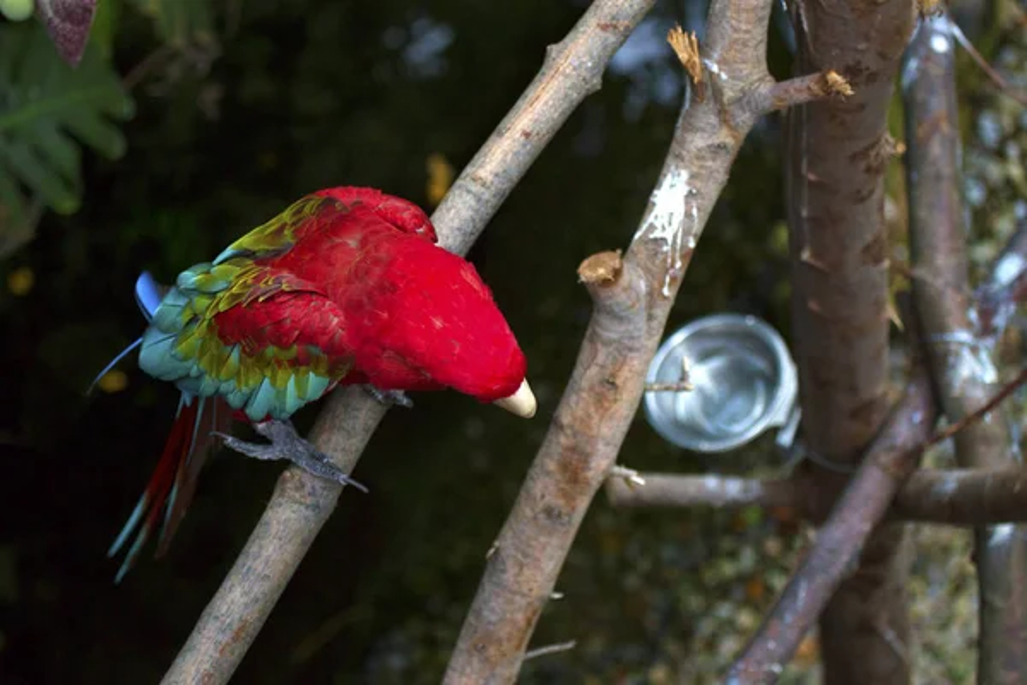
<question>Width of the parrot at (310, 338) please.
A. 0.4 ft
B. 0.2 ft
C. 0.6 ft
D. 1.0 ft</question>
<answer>C</answer>
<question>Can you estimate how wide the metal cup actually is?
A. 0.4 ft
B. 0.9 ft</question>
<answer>A</answer>
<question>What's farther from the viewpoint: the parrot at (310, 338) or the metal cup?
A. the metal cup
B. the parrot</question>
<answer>A</answer>
